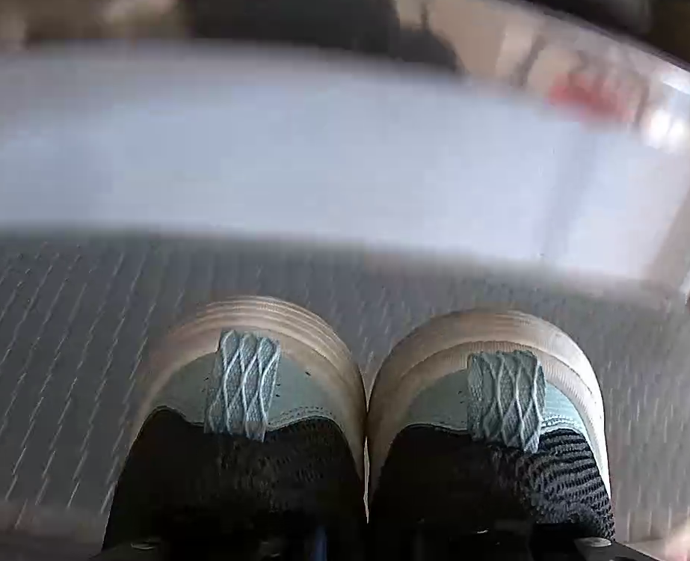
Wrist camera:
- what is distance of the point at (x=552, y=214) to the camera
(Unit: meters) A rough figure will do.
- Its depth is about 0.51 m.
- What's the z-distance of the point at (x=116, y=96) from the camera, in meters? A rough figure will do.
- It's 0.41 m away.
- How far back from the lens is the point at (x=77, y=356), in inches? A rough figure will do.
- Somewhere near 12 in.
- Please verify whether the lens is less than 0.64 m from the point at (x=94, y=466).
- Yes
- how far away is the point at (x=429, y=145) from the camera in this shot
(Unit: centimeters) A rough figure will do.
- Looks like 47 cm.
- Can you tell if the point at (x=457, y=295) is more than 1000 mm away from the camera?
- No
